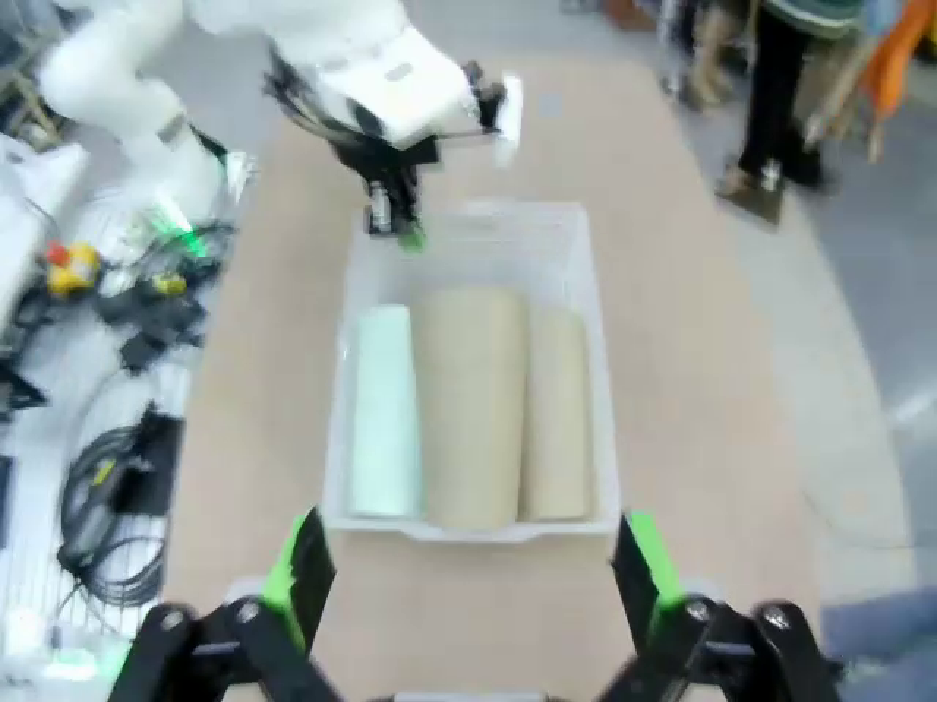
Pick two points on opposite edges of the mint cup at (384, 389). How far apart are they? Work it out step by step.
Real span ≈ 15.8 cm
Edges: (384, 306), (384, 516)
Apparent span = 516 - 306 = 210 px
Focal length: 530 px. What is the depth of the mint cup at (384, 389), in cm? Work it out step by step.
Depth = focal length × real span / apparent span = 530 × 15.8 / 210 = 39.9 cm
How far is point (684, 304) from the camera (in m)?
0.52
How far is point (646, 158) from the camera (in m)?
0.62
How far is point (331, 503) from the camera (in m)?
0.37
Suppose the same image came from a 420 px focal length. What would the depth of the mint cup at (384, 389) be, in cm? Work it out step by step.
Depth = focal length × real span / apparent span = 420 × 15.8 / 210 = 31.6 cm
